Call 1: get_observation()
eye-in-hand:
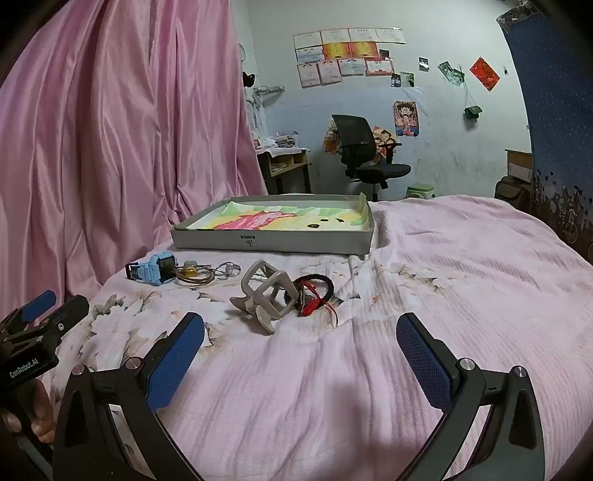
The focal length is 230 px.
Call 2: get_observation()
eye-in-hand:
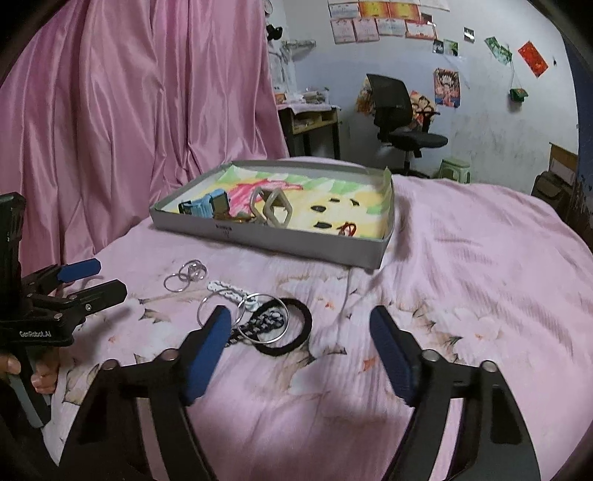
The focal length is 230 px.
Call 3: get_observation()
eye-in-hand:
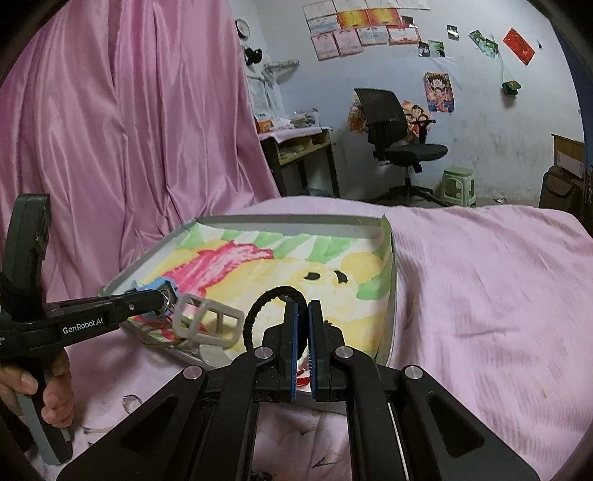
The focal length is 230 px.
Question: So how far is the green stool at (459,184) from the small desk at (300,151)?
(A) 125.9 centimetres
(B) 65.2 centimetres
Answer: A

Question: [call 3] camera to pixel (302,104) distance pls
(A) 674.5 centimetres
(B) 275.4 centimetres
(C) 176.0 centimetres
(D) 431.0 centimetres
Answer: C

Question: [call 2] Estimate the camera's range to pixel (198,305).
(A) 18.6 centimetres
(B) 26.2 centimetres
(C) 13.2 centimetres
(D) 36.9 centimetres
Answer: A

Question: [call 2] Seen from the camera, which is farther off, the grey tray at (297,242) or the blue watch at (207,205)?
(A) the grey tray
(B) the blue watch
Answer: B

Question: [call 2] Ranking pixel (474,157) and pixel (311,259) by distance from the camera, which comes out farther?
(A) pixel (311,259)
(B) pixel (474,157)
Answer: B

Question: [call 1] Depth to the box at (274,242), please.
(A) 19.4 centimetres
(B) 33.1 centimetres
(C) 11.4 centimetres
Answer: B

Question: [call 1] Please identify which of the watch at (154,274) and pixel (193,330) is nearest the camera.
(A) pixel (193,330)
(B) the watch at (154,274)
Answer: A

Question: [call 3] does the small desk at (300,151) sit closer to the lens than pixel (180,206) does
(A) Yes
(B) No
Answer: B

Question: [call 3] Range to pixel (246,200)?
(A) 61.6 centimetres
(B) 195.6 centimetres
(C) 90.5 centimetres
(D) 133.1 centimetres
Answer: C

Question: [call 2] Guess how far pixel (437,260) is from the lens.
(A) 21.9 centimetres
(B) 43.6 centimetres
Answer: A

